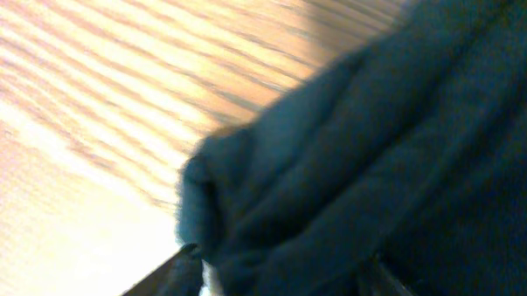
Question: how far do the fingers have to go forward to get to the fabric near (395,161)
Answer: 1.8 cm

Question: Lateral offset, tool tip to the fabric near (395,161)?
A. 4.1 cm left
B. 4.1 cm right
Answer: B

